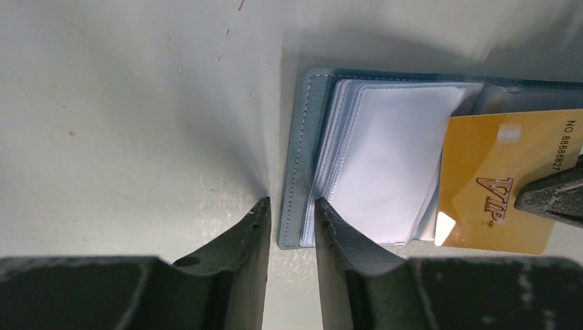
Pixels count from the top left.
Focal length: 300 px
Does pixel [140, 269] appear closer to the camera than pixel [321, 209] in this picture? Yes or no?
Yes

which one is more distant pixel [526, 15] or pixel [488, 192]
pixel [488, 192]

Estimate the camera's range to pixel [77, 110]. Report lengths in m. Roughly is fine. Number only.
0.11

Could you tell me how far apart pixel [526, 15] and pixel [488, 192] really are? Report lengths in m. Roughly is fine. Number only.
0.08

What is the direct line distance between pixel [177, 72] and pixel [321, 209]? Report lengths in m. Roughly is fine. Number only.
0.08

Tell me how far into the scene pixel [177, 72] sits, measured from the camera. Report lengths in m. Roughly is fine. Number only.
0.11

